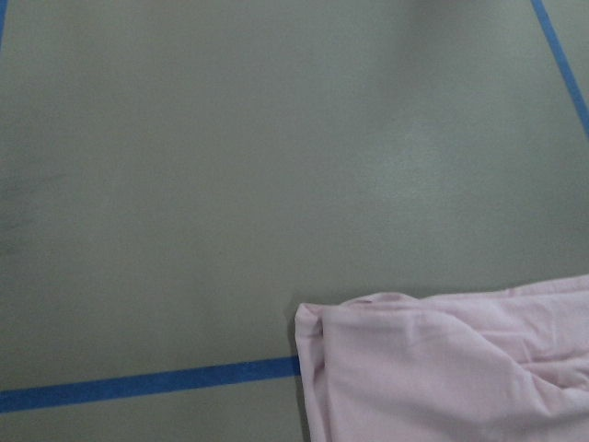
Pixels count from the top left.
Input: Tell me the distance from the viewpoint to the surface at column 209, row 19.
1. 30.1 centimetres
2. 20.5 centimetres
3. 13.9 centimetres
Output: 1
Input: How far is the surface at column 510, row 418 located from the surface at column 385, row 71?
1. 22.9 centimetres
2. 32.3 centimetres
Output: 1
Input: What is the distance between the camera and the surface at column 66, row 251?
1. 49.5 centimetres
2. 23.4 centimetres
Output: 2
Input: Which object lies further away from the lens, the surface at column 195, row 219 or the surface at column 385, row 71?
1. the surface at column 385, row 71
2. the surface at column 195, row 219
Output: 1
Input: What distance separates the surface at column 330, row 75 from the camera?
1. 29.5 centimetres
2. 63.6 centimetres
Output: 1
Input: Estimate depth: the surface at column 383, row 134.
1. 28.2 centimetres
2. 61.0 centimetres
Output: 1
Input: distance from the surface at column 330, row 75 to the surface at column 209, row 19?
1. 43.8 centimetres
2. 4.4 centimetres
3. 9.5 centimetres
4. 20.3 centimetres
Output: 3
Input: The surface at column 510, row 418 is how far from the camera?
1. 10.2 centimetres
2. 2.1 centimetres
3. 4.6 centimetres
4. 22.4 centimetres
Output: 4
